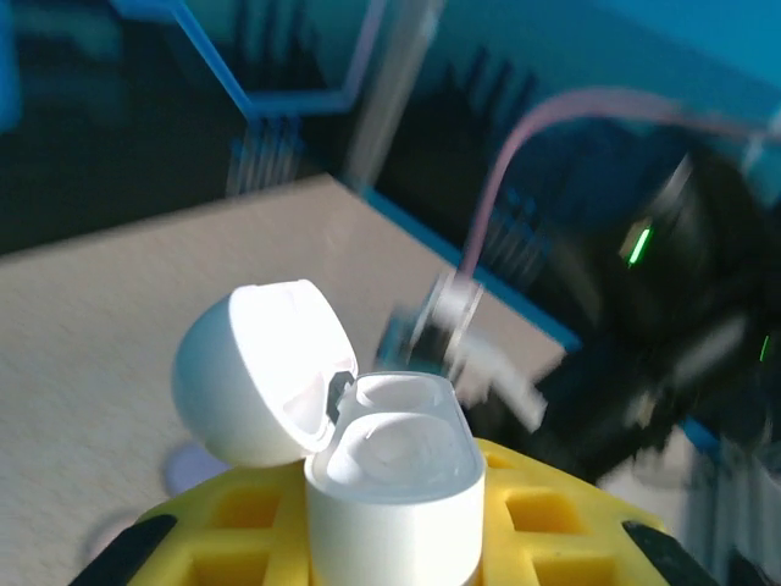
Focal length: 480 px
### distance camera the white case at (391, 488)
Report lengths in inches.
2.1 in.

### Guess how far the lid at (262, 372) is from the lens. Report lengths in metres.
0.060 m.

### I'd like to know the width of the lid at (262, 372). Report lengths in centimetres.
2.3 cm.

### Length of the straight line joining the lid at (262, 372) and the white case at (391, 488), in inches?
0.8 in.

